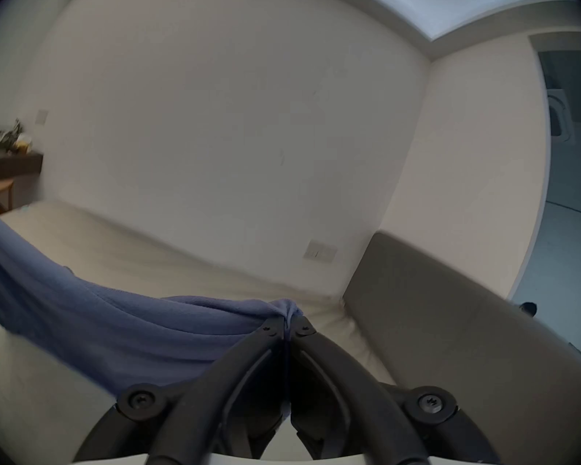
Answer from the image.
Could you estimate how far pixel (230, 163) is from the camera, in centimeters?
92.8 cm from the camera.
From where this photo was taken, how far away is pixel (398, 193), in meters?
It's about 1.087 m away.
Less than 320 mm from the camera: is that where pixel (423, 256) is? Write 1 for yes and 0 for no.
0
